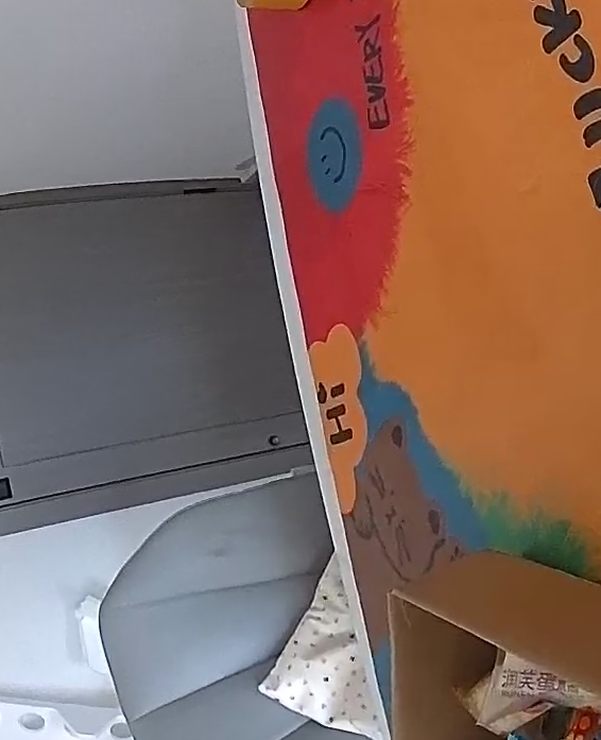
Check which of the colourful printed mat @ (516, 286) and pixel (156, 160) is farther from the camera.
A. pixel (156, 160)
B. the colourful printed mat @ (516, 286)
A. pixel (156, 160)
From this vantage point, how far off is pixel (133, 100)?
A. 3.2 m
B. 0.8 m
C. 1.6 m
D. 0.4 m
C. 1.6 m
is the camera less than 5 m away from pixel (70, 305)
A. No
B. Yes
B. Yes
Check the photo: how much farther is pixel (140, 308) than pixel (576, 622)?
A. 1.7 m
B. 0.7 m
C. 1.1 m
A. 1.7 m
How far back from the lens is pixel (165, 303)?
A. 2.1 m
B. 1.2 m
A. 2.1 m
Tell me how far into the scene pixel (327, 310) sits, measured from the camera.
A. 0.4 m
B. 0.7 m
B. 0.7 m
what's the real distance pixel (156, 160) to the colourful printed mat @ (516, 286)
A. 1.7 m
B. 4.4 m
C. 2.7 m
A. 1.7 m
